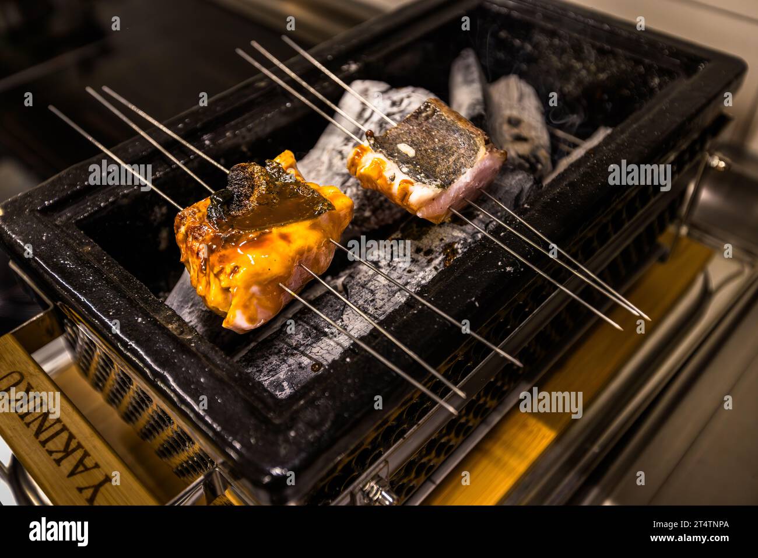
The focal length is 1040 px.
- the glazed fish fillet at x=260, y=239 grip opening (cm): 7.2
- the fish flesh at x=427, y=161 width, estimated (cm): 7.5
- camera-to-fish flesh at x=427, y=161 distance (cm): 63.7
